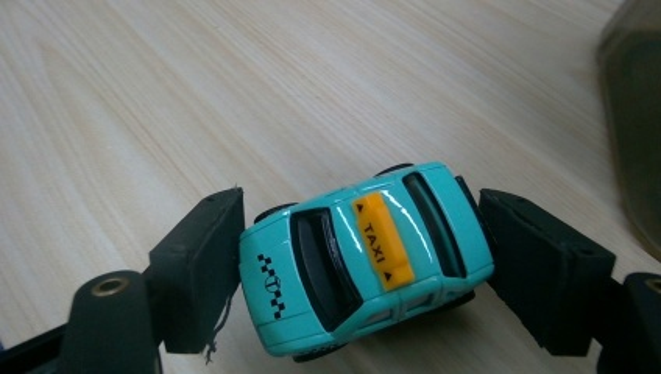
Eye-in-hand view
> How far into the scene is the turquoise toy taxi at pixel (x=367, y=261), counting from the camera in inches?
2.6 inches
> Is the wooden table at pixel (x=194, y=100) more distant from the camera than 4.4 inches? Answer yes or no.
yes
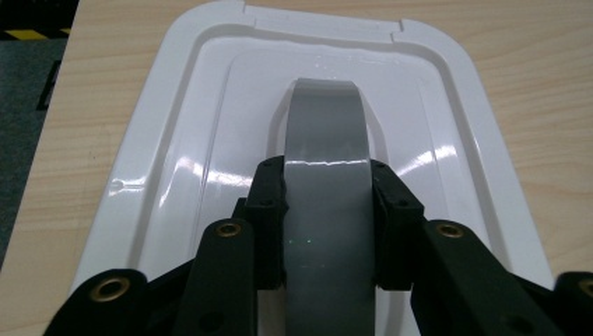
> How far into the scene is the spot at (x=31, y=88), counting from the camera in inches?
41.4 inches
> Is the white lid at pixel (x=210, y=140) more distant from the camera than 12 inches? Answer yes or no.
no
